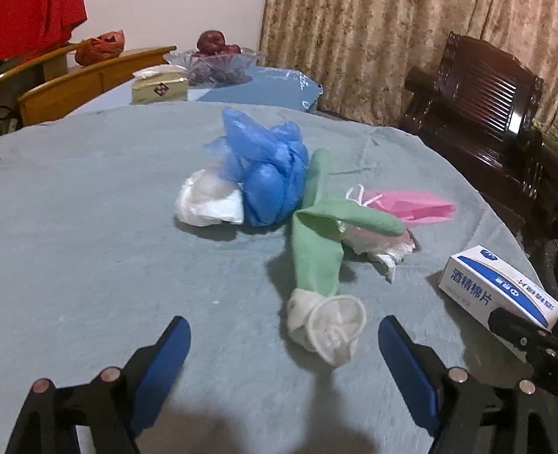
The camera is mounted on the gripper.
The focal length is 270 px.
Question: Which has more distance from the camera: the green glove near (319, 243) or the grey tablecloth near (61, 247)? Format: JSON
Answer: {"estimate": "grey tablecloth"}

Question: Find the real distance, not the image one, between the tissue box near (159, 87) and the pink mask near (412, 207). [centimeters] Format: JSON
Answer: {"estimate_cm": 50.6}

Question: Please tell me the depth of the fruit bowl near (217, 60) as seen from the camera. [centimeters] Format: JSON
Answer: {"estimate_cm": 53.9}

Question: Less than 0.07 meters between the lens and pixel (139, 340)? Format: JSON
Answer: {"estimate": false}

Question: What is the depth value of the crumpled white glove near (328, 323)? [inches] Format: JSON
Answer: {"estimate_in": 5.4}

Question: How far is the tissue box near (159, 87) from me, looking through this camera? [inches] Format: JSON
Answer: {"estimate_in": 17.9}

